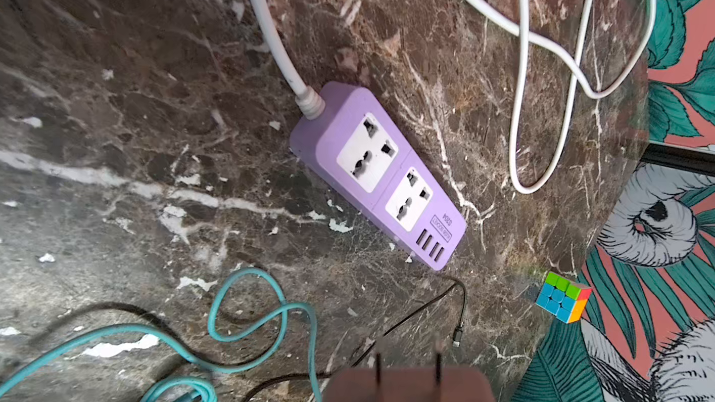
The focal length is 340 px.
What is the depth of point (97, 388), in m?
0.177
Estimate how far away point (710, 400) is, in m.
0.559
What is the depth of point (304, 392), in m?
0.278
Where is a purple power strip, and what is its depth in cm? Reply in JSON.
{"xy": [353, 146], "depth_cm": 19.5}
